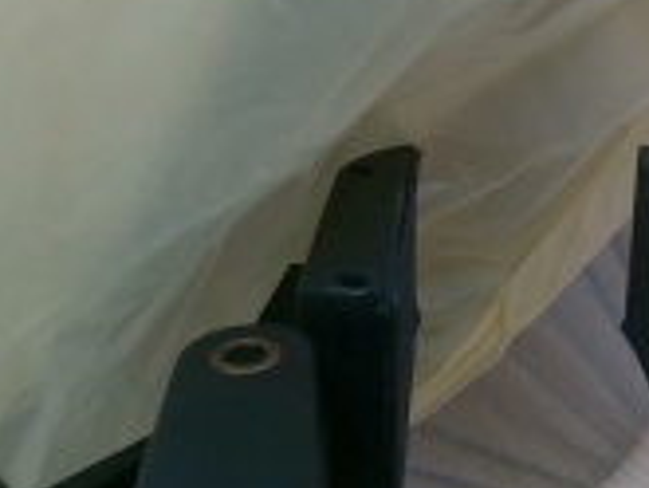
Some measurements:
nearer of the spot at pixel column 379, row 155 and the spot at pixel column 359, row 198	spot at pixel column 359, row 198
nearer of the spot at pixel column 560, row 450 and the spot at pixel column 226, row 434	spot at pixel column 226, row 434
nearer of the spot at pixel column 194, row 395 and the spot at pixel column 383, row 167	spot at pixel column 194, row 395
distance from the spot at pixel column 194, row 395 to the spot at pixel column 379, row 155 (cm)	6
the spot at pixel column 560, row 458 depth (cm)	30
